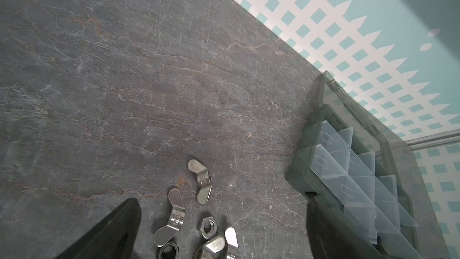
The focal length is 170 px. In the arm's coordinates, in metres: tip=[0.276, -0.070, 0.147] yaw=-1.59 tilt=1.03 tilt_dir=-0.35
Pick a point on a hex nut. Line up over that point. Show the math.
Hex nut: pixel (208, 226)
Spot straight below the gripper: (165, 209)
Error right in the picture ~ 0.056 m
Error up in the picture ~ -0.019 m
Picture right, in the arm's axes = (cos(yaw), sin(yaw)) = (cos(-1.59), sin(-1.59)) = (-0.019, -1.000)
Picture up, in the arm's axes = (-sin(yaw), cos(yaw)) = (1.000, -0.019)
Move = error right * picture right + error up * picture up = 0.056 * (-0.019, -1.000) + (-0.019) * (1.000, -0.019) = (-0.020, -0.056) m
Target = tip + move = (0.276, -0.070) + (-0.020, -0.056) = (0.256, -0.126) m
Length of the move = sqrt((-0.020)**2 + (-0.056)**2) = 0.059 m
Lined up already (within 0.02 m)? 0.059 >= 0.02, so no
